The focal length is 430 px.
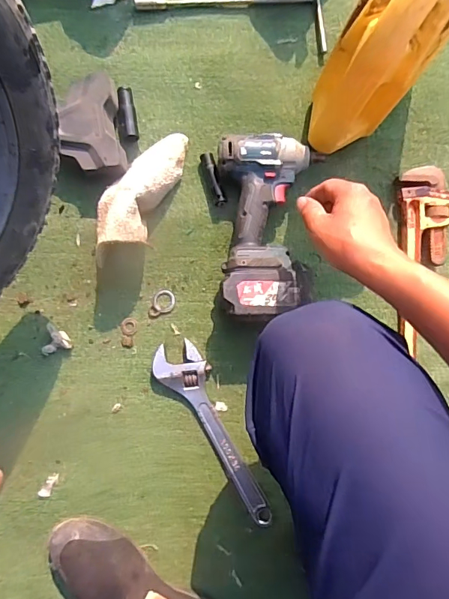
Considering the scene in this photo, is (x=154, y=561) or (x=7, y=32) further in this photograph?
(x=154, y=561)

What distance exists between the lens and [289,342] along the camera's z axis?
1.271 ft

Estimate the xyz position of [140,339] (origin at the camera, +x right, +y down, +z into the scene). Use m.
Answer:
(-0.123, 0.059, 0.635)

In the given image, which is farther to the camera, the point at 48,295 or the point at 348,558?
the point at 48,295

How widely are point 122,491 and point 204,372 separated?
209mm

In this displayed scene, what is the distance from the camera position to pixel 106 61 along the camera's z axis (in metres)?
0.661

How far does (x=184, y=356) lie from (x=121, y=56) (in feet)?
1.534

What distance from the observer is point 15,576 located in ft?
2.068

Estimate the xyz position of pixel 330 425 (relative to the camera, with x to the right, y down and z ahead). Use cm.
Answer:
(8.7, 10.3, 35.5)

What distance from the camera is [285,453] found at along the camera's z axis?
37.8 centimetres

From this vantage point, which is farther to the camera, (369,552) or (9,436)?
(9,436)

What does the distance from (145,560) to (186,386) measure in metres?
0.243

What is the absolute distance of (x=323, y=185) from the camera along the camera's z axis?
1.631ft

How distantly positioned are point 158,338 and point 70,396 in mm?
154

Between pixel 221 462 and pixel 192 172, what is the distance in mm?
428

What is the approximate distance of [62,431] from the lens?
2.069ft

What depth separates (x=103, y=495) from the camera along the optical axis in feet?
2.051

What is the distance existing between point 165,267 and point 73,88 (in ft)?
0.924

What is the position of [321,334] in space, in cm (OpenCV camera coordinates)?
(8.6, 3.1, 38.1)

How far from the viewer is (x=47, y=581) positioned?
63.4 centimetres

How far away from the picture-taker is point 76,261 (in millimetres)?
642
